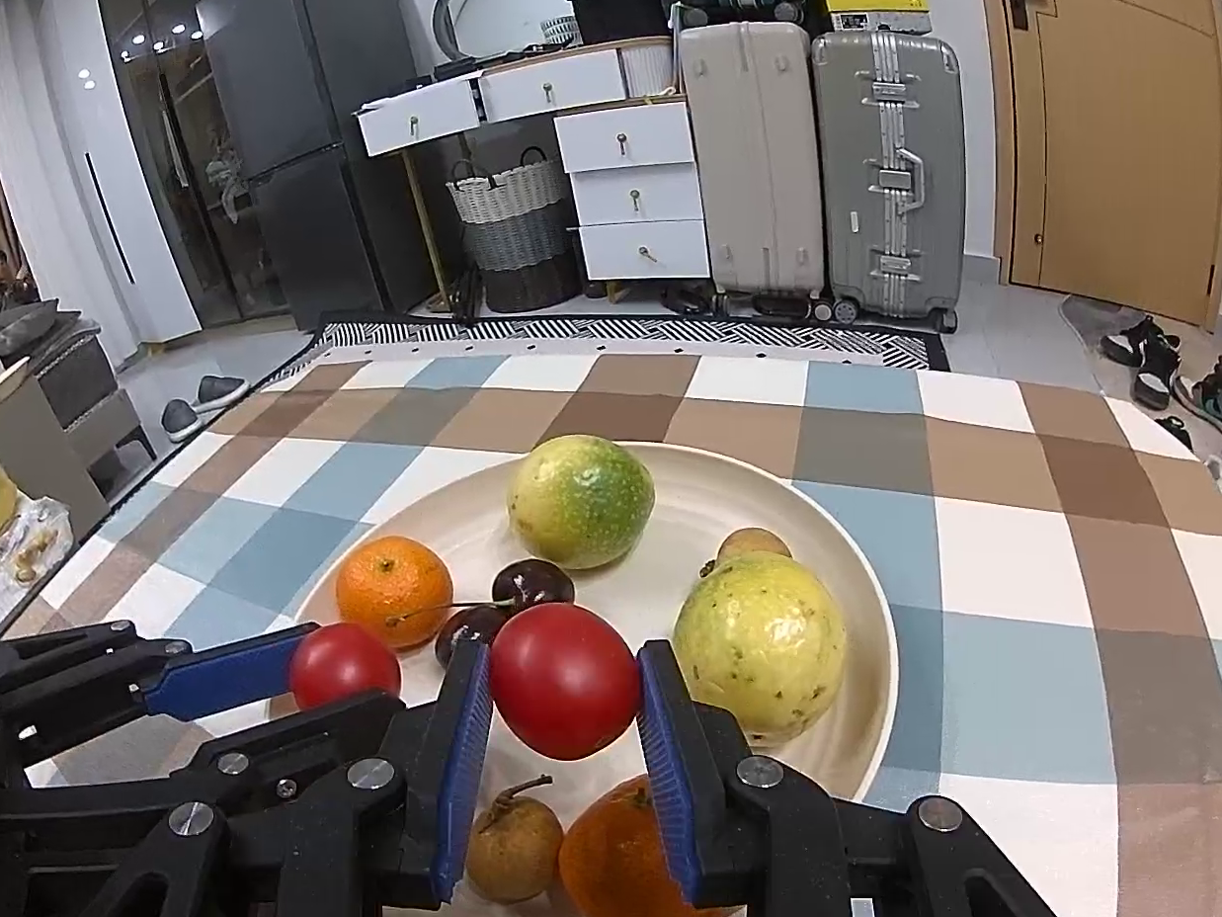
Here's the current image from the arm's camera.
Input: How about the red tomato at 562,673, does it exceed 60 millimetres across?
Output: no
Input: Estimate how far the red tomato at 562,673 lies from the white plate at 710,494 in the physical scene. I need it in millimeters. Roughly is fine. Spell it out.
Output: one hundred thirty-nine millimetres
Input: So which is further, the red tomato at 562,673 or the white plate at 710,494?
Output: the white plate
